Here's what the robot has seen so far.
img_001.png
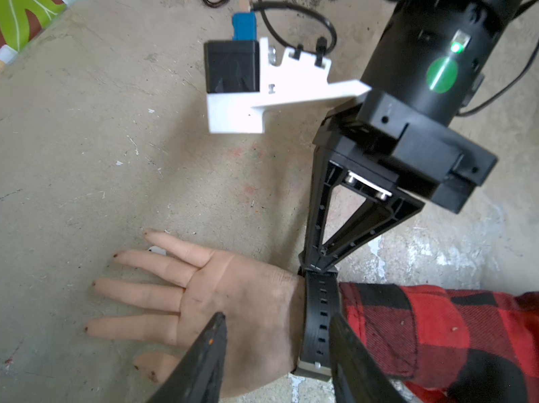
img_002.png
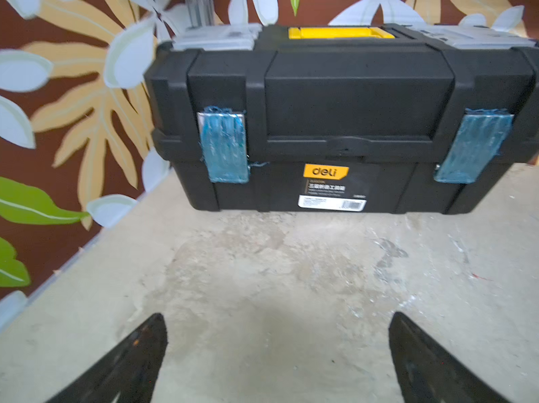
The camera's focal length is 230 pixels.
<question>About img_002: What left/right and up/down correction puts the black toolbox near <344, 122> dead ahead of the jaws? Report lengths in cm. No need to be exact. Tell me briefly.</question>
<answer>I'd say 6cm right and 5cm up.</answer>
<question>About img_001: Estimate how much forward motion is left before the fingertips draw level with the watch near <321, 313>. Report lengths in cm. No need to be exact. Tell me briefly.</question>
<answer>3cm ahead.</answer>
